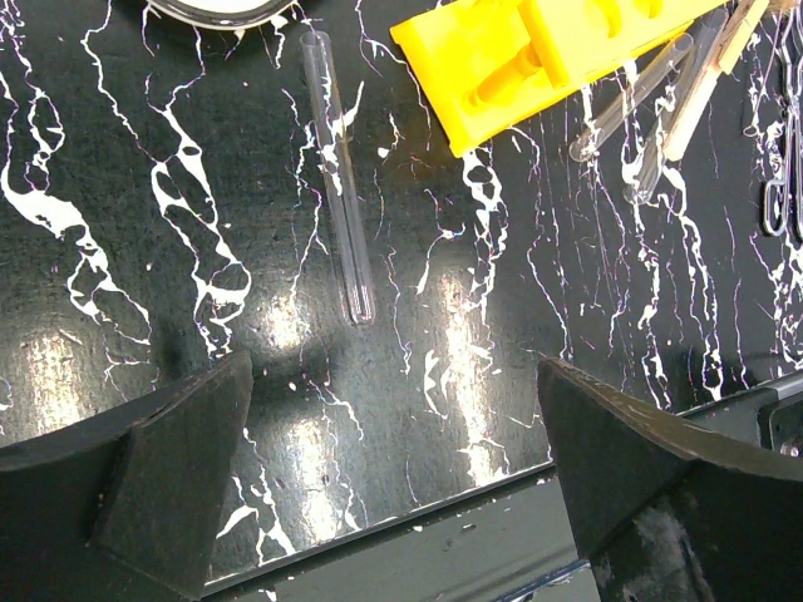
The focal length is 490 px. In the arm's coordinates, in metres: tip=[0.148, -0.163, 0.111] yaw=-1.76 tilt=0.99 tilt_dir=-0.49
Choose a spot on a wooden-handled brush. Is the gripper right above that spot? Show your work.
Wooden-handled brush: pixel (743, 24)
Spot straight below the gripper: (311, 354)
Error right in the image ≈ 0.329 m
Error up in the image ≈ 0.254 m
Image right, in the arm's axes = (cos(yaw), sin(yaw)) = (cos(-1.76), sin(-1.76)) = (-0.188, -0.982)
Image up, in the arm's axes = (-sin(yaw), cos(yaw)) = (0.982, -0.188)
Move = error right × image right + error up × image up = 0.329 × (-0.188, -0.982) + 0.254 × (0.982, -0.188) = (0.188, -0.371) m
Target = tip + move = (0.148, -0.163) + (0.188, -0.371) = (0.336, -0.534) m
Distance to move = √(0.188² + (-0.371)²) = 0.416 m
Lined up (within 0.02 m)? 0.416 ≥ 0.02, so no
